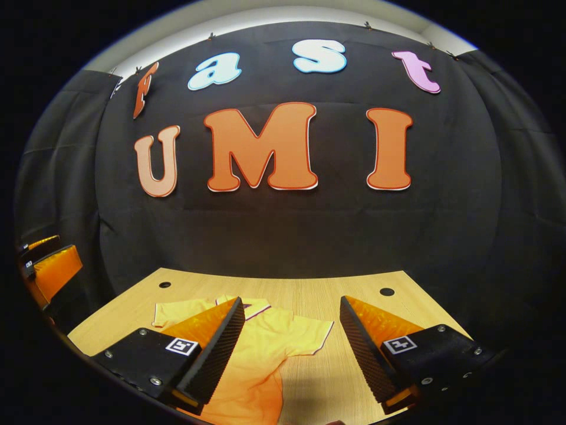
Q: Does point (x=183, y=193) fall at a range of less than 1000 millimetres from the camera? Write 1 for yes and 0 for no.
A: 1
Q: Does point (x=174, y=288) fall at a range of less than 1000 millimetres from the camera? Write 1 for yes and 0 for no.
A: 1
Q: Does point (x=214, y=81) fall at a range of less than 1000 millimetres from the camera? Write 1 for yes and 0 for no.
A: 1
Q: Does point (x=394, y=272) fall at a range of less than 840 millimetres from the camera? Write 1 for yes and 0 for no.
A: 1
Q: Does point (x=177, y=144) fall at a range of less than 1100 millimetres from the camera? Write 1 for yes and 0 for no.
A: 1
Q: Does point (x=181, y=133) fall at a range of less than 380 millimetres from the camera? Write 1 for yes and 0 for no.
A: 0
